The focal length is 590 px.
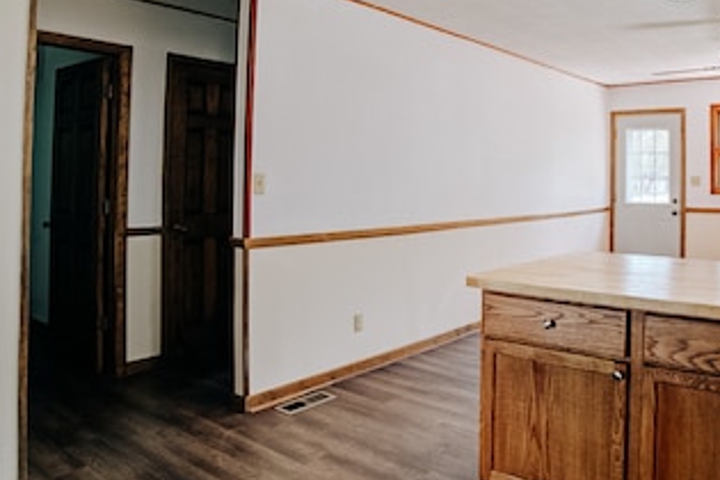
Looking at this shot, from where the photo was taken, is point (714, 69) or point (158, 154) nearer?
point (158, 154)

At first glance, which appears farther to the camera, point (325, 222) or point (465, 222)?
point (465, 222)

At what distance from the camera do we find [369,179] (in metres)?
4.19

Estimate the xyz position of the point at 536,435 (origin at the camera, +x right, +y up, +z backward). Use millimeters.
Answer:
(683, -729, -2283)

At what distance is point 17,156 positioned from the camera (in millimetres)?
2652

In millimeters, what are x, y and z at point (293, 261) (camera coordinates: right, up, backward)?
(-356, -104, -3868)

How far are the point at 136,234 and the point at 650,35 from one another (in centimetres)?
413

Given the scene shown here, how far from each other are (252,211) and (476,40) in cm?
253

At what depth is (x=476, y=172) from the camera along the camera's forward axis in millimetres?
5100

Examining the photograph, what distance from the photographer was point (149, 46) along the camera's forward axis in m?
4.35

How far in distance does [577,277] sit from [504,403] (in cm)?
57

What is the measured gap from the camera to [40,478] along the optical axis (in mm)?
3177

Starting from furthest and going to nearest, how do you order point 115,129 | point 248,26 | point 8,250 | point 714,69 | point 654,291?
1. point 714,69
2. point 115,129
3. point 248,26
4. point 8,250
5. point 654,291

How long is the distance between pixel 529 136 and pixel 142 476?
13.9 feet

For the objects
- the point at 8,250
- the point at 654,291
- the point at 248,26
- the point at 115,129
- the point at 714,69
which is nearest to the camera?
the point at 654,291

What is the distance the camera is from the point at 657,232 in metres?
6.79

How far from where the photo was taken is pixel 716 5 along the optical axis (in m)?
3.44

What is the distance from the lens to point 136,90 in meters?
4.34

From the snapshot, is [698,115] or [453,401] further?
[698,115]

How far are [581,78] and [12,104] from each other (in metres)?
5.67

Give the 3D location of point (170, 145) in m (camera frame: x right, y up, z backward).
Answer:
(-1.27, 0.71, -4.54)

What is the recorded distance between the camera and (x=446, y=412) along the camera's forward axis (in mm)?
3510

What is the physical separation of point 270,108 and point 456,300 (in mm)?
2318
